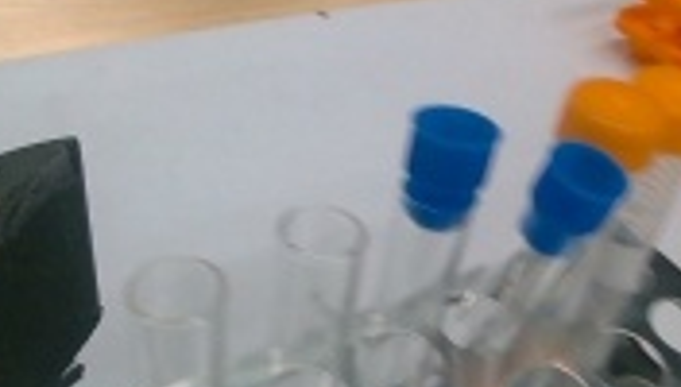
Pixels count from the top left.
Input: whats closer to the camera the point at (361, 5) or the point at (485, 245)
Output: The point at (485, 245)
Input: I want to know how far the point at (21, 52) is from the camera.
Output: Roughly 39.7 cm
Input: The point at (21, 52) is how far from the point at (485, 245)?
Output: Roughly 23.4 cm
Input: Ranking the point at (323, 284) and the point at (257, 327) by distance from the camera, which comes out farther?
Output: The point at (257, 327)
Input: Check if the point at (265, 261) is closer to camera than the point at (284, 110). Answer yes or no.
Output: Yes
Input: The point at (284, 110) to the point at (323, 284), how far?
Output: Roughly 22.4 cm
